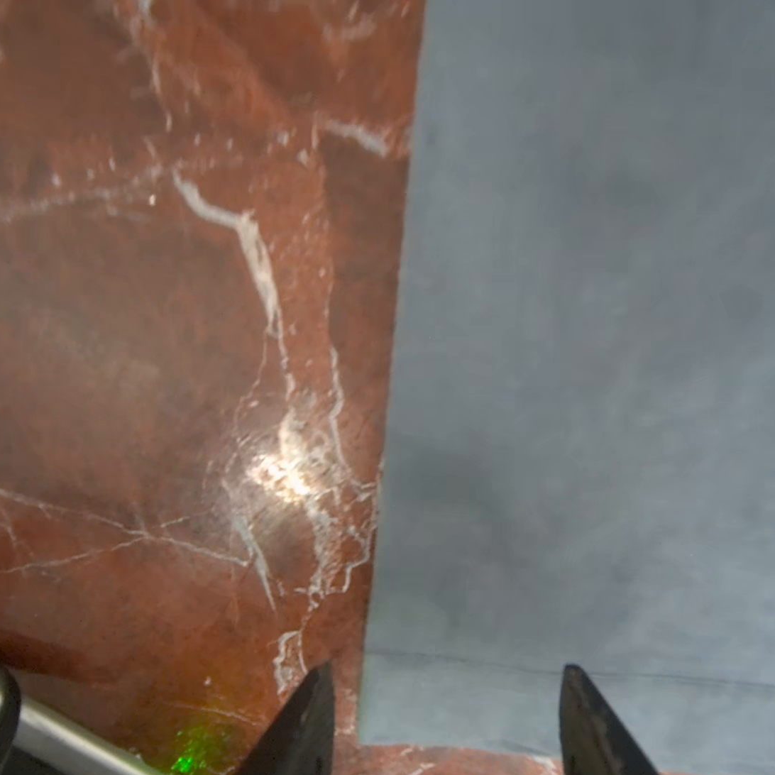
Looking at the image, how far left or right of the fingertips is the grey t-shirt at (724, 370)?
69 mm to the right
Measure how far the grey t-shirt at (724, 370) sits above or below the gripper's centerline in the wrist view.
47 mm up
Tell me the along-axis distance from the gripper's tips to the grey t-shirt at (724, 370).
Approx. 47 mm
